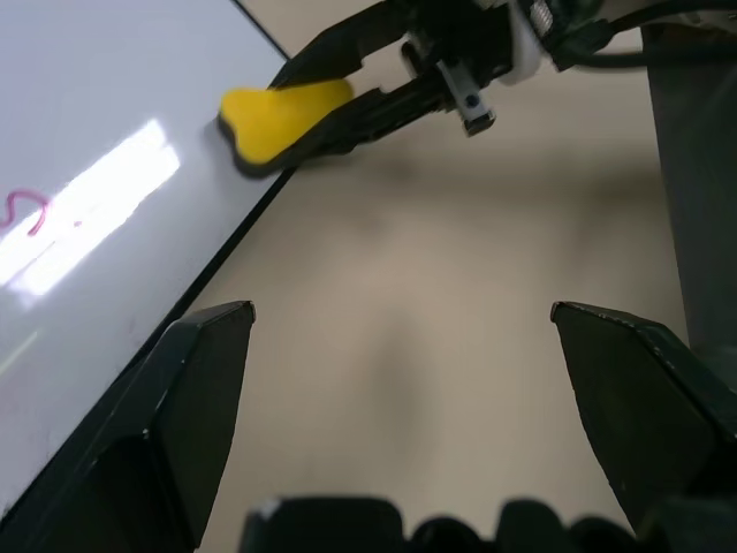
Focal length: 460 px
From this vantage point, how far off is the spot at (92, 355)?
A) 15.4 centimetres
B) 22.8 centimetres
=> A)
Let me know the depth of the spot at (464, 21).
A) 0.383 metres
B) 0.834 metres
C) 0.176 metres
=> C)
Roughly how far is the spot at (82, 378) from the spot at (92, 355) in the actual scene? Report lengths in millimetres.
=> 8 millimetres.
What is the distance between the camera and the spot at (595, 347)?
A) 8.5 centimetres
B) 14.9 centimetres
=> A)
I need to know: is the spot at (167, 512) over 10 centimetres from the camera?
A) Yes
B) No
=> B)
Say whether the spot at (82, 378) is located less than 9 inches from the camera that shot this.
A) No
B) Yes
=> B)
